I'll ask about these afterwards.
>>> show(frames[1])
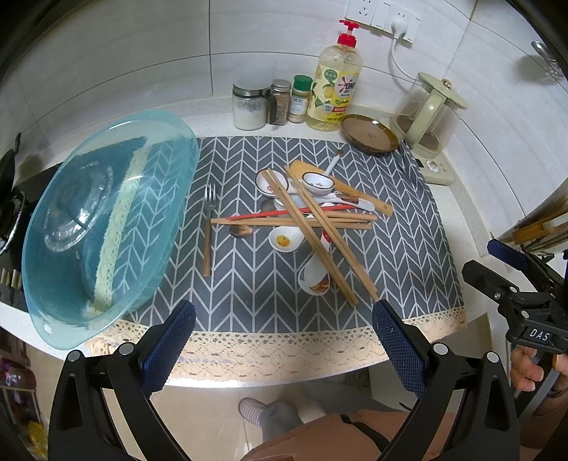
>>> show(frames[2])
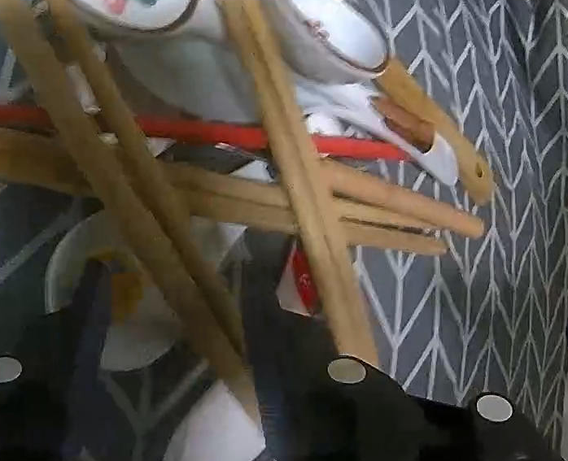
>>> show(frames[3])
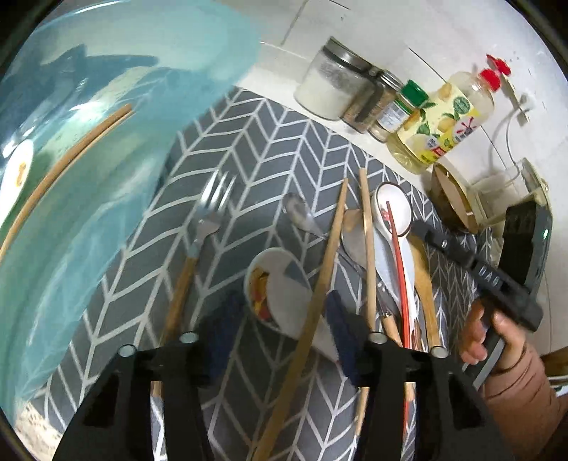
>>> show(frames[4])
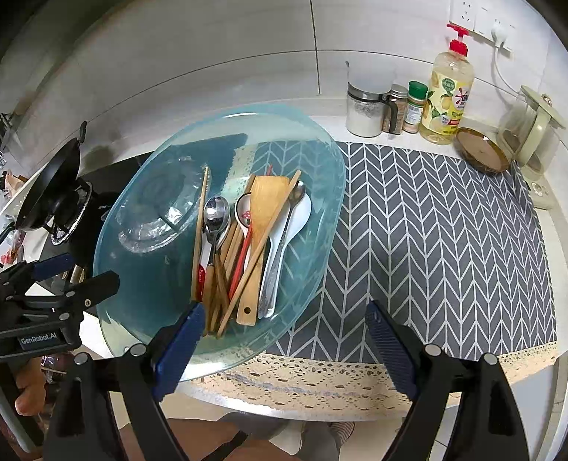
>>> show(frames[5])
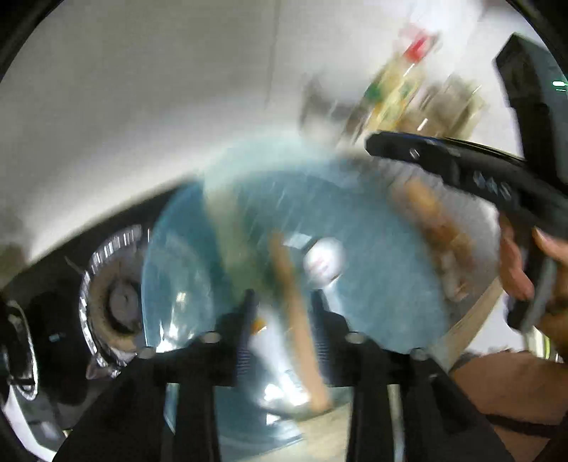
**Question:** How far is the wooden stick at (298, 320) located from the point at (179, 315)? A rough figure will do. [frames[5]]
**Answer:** 0.15 metres

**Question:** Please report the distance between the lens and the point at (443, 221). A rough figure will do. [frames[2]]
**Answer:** 0.20 metres

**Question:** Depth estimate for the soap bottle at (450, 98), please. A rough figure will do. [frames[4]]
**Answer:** 0.28 metres

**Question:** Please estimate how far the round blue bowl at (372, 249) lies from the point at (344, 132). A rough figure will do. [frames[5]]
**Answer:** 0.22 metres

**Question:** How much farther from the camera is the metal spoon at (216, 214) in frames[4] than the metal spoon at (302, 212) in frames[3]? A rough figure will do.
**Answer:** 0.11 metres

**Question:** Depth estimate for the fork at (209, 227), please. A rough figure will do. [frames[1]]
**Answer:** 0.31 metres

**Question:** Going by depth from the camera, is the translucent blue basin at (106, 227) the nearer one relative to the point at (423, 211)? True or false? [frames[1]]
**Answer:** True

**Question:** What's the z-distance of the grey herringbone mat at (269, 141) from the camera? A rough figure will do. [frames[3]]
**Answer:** 0.19 metres

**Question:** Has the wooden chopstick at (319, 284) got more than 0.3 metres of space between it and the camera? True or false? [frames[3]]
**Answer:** False

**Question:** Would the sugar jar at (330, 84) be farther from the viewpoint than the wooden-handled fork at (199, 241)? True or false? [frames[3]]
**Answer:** True

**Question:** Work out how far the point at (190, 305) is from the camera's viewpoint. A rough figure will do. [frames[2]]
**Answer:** 0.13 metres

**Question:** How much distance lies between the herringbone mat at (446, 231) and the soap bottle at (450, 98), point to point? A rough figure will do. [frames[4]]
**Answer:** 0.25 metres

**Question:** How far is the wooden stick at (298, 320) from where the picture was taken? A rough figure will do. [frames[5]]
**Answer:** 0.25 metres

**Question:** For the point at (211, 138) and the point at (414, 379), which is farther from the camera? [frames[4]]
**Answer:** The point at (211, 138)

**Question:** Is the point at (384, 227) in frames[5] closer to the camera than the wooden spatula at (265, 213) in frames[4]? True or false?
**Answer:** False

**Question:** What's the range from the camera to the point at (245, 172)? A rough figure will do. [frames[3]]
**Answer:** 0.17 metres

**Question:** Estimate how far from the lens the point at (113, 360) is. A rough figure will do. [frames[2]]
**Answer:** 0.14 metres

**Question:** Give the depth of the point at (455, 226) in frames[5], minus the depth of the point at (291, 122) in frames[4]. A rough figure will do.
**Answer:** 0.09 metres

